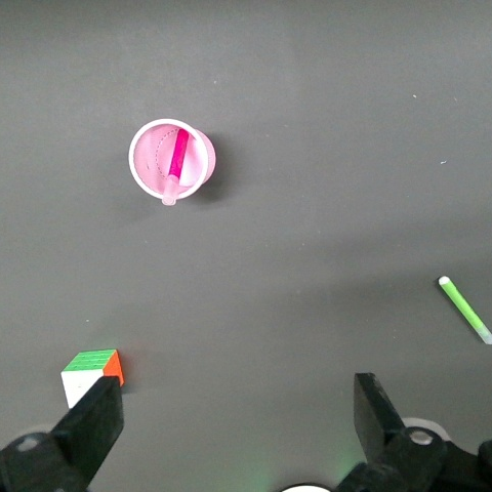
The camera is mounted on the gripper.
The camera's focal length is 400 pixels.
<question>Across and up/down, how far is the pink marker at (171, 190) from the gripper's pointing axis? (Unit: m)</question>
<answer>Left 0.096 m; up 0.105 m.</answer>
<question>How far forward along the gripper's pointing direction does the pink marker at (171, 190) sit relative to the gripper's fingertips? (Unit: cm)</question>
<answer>Approx. 29.8 cm.</answer>
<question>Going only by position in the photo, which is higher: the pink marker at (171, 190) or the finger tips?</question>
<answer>The pink marker at (171, 190).</answer>
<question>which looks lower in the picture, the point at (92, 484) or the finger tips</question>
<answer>The point at (92, 484).</answer>
